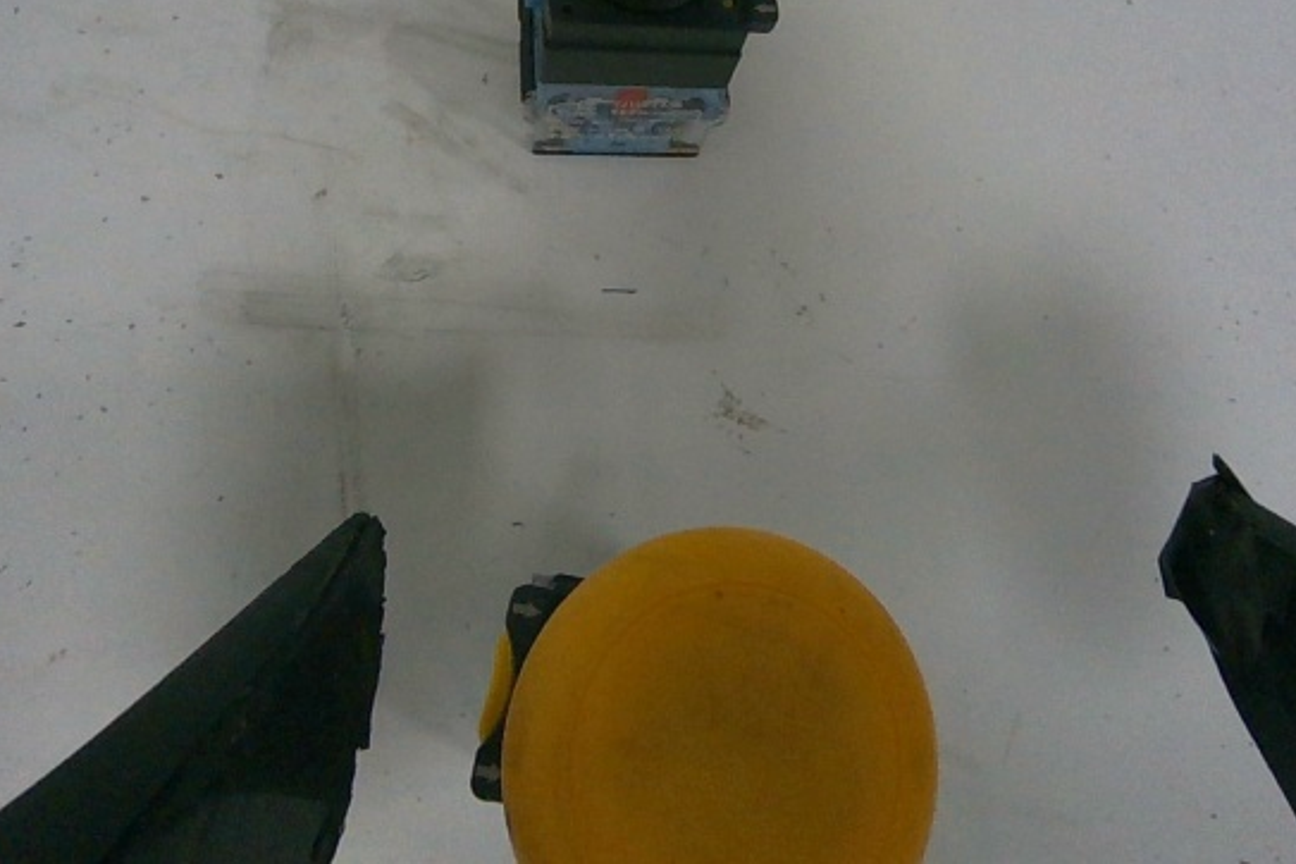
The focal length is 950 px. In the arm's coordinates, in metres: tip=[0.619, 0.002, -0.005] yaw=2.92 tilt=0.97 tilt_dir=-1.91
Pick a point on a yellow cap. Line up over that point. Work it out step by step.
Yellow cap: pixel (721, 707)
Where the gripper would land: (742, 515)
Error right in the picture ≈ -0.006 m
Error up in the picture ≈ -0.019 m
Picture right, in the arm's axes = (cos(yaw), sin(yaw)) = (cos(2.92), sin(2.92)) = (-0.976, 0.220)
Picture up, in the arm's axes = (-sin(yaw), cos(yaw)) = (-0.220, -0.976)
Move = error right × picture right + error up × picture up = -0.006 × (-0.976, 0.220) + (-0.019) × (-0.220, -0.976) = (0.010, 0.017) m
Goal = tip + move = (0.619, 0.002) + (0.010, 0.017) = (0.629, 0.019) m
Distance to move = √(0.010² + 0.017²) = 0.01972 m
Already lined up (within 0.02 m)? 0.01972 < 0.02, so yes
